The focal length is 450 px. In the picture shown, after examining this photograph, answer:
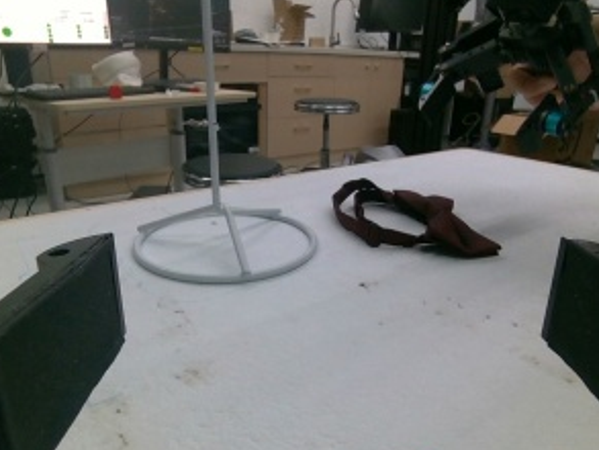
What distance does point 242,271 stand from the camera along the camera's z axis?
0.29 m

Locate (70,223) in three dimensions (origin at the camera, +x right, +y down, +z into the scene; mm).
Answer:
(-195, -1, 372)

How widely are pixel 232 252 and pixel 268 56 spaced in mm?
2803

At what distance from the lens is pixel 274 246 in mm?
340

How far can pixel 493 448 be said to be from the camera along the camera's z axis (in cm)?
16.8

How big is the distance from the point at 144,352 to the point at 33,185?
2711mm

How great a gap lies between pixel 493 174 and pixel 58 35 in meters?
1.53

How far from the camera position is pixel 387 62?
3550 mm

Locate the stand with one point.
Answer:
(213,138)

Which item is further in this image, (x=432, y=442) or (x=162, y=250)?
(x=162, y=250)

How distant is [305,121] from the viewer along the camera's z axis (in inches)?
127.63

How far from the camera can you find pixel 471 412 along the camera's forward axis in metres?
0.19

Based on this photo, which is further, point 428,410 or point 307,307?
point 307,307

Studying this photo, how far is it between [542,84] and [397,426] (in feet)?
1.04

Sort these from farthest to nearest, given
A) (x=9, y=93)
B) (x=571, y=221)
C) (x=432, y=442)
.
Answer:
(x=9, y=93)
(x=571, y=221)
(x=432, y=442)

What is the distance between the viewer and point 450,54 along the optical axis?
400mm

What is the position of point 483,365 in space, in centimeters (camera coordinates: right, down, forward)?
(8.9, 6.8, 21.6)

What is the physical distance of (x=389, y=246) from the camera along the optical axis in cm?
34.7
